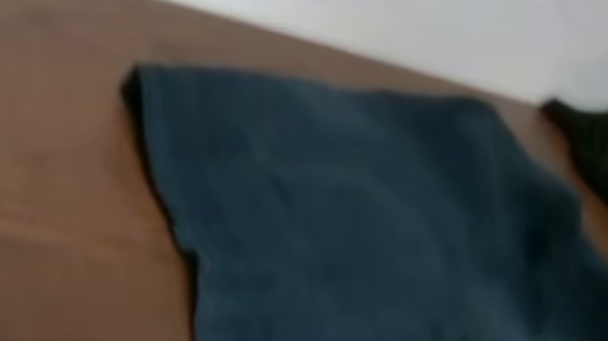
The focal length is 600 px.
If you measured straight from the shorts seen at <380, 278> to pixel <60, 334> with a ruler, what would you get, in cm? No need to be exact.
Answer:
approx. 22 cm
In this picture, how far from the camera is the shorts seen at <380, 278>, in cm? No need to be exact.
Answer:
approx. 41 cm
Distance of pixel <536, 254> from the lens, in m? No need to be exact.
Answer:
approx. 0.52 m
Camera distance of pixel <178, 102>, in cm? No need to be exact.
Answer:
approx. 43 cm
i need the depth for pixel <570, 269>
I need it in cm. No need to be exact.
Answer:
approx. 52 cm
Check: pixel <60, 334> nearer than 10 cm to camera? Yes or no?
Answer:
no
